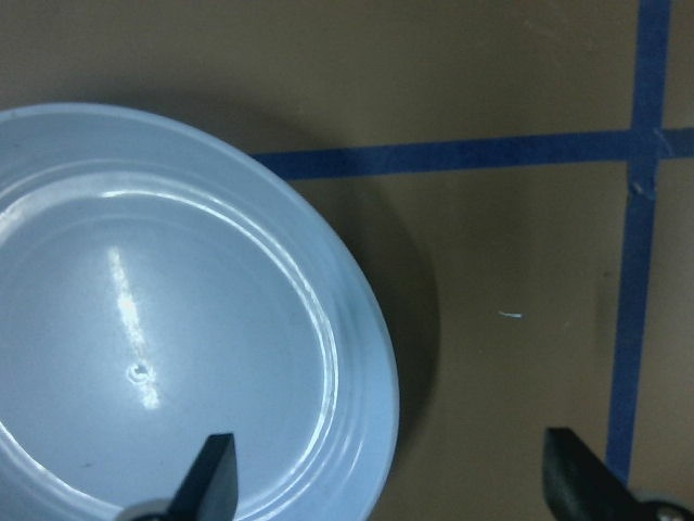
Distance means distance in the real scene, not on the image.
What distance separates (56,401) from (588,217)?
21.4 centimetres

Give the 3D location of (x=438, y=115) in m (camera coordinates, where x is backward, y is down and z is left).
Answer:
(-0.170, -0.049, -0.030)

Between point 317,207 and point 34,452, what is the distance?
6.14 inches

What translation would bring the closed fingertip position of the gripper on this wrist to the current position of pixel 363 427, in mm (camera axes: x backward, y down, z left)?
(-25, 4, 6)

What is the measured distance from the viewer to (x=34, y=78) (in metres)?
0.17

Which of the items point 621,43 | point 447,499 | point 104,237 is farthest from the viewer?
point 447,499

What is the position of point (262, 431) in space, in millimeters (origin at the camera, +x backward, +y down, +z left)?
(-198, 67, 34)

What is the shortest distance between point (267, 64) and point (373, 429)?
0.13m

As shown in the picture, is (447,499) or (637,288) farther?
(447,499)

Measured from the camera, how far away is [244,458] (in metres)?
0.20

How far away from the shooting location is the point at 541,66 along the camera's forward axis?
0.16 meters

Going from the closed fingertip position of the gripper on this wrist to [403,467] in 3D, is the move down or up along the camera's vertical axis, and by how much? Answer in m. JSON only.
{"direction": "down", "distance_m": 0.027}

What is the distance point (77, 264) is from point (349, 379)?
10.9 cm

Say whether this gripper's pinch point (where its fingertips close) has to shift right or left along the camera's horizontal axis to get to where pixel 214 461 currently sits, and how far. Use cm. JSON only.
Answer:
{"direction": "left", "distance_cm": 4.6}

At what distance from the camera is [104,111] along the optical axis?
0.16 meters

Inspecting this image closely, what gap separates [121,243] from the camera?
0.18 metres

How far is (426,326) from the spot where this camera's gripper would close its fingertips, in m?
0.05

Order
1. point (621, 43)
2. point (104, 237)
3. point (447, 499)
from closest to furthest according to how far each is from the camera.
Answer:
1. point (621, 43)
2. point (104, 237)
3. point (447, 499)

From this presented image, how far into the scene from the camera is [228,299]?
7.33 inches

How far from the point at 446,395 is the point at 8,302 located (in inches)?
6.71

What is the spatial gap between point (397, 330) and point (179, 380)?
0.284ft

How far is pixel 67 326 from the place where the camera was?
192mm

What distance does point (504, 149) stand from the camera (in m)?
0.17

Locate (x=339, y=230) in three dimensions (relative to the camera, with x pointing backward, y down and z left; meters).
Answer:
(-0.181, -0.011, 0.003)

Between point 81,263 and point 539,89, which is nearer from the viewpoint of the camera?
point 539,89

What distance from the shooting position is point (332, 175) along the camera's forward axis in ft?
0.58

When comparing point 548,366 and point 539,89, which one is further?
point 548,366
